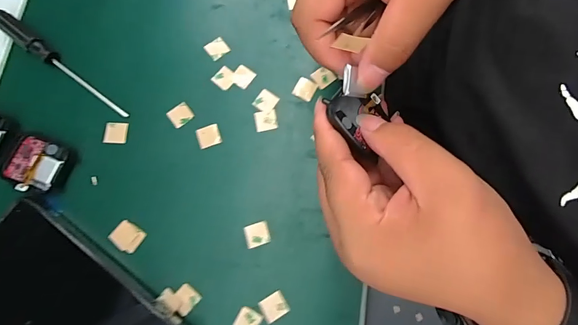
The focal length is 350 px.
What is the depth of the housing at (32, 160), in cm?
25.4
